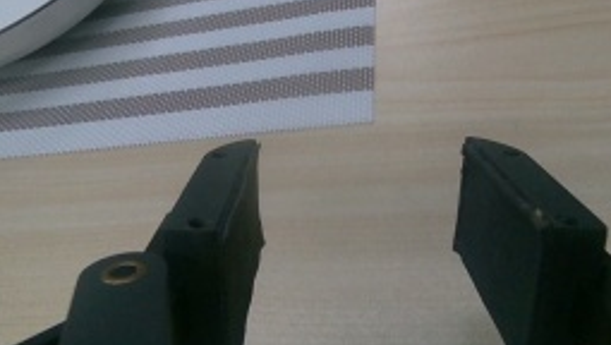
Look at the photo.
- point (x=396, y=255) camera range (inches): 6
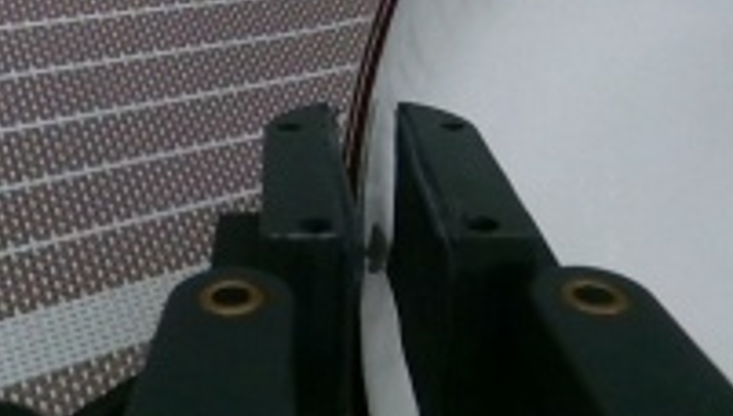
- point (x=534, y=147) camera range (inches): 7
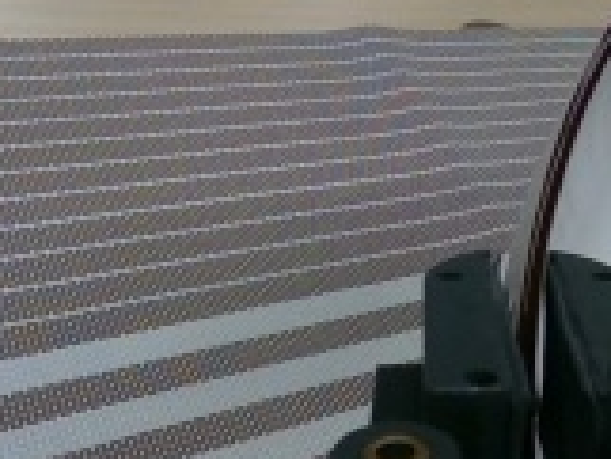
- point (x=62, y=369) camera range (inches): 10
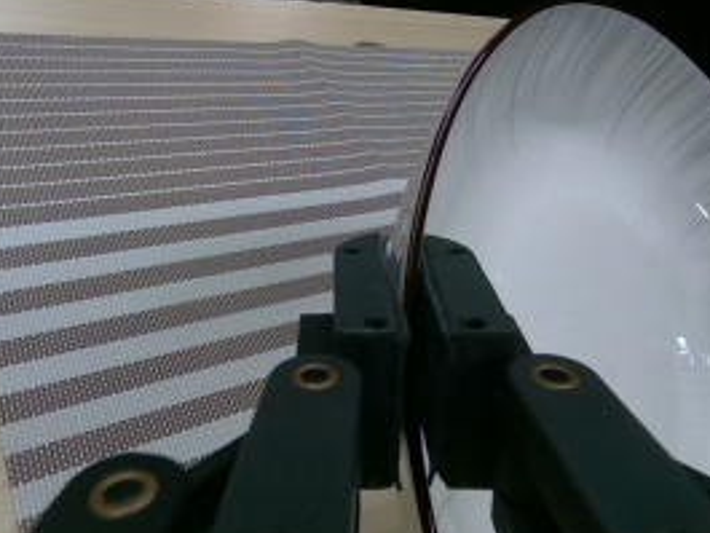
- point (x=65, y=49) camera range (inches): 14
